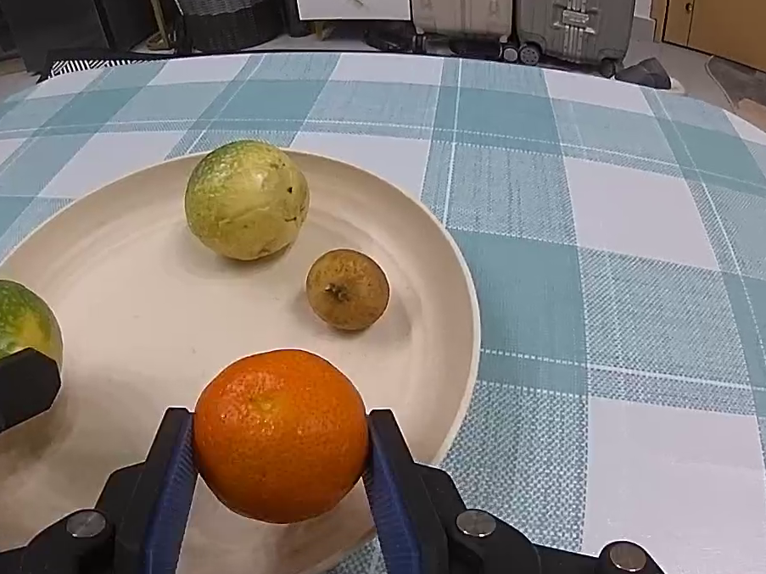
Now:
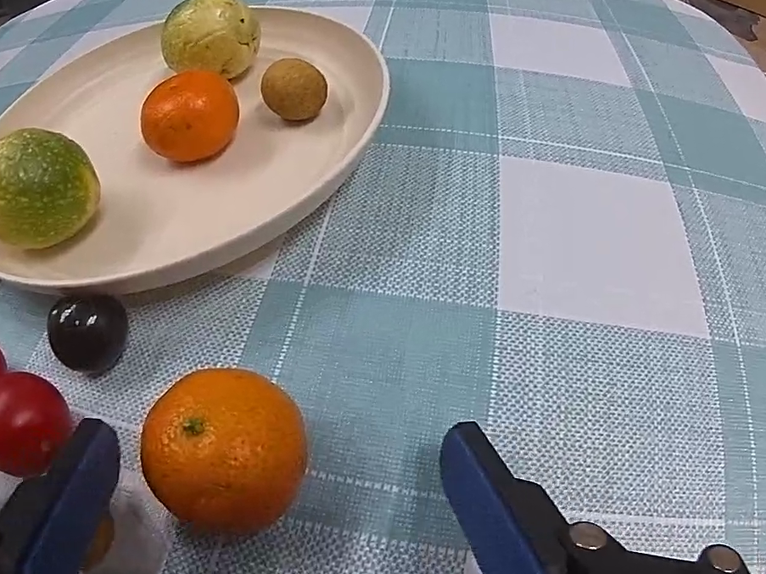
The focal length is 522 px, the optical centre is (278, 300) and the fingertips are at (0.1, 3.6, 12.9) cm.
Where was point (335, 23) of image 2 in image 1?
[395, 189]
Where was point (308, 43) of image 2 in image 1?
[360, 208]
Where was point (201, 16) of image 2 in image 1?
[238, 185]
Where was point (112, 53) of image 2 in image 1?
[123, 195]
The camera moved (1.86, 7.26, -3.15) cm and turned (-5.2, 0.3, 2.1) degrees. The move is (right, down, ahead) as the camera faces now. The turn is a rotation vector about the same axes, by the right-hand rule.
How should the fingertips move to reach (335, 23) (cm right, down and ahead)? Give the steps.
Match in image 1: (395, 189)
Lens distortion: too large to triangulate
Estimated depth ≈ 22.4 cm
Right of the camera ≈ 2.8 cm
Down from the camera ≈ -13.3 cm
Offset = (right, down, depth) − fingertips = (2.8, -13.3, 22.4) − (0.1, 3.6, 12.9) = (2.7, -16.9, 9.5) cm
Between the fingers? no
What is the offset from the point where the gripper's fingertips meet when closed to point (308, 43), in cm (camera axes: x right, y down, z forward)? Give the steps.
Match in image 1: (360, 208)
Lens distortion: too large to triangulate
Estimated depth ≈ 24.2 cm
Right of the camera ≈ 1.5 cm
Down from the camera ≈ -13.0 cm
Offset = (right, down, depth) − fingertips = (1.5, -13.0, 24.2) − (0.1, 3.6, 12.9) = (1.4, -16.6, 11.3) cm
Between the fingers? no
